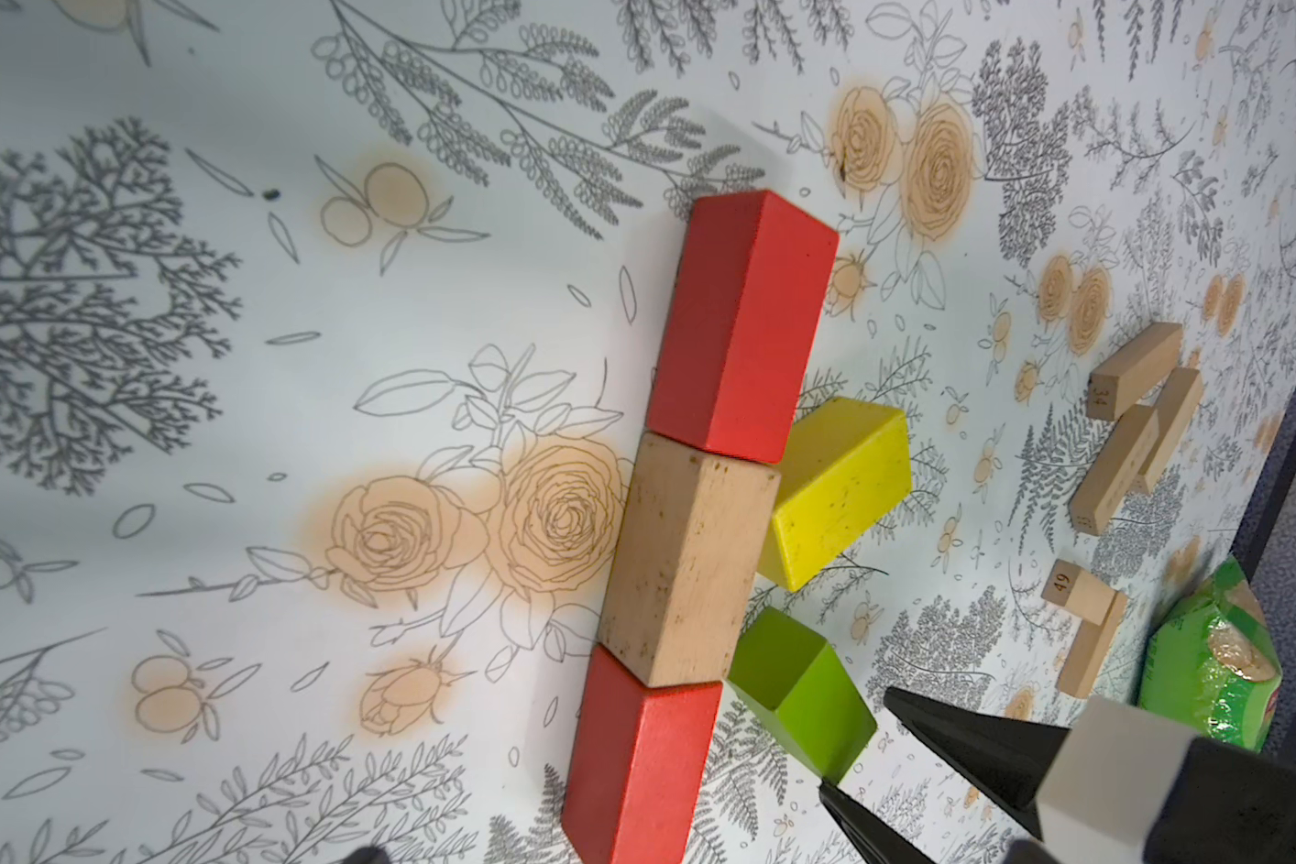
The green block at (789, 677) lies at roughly 8.1 inches from the camera.
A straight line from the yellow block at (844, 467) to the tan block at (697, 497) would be 2.1 inches long.
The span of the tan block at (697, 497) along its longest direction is 2.3 inches.
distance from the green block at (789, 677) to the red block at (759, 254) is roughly 4.9 inches
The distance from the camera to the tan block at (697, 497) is 6.1 inches.
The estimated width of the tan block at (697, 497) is 1.5 inches.
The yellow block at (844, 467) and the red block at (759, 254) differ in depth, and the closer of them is the red block.
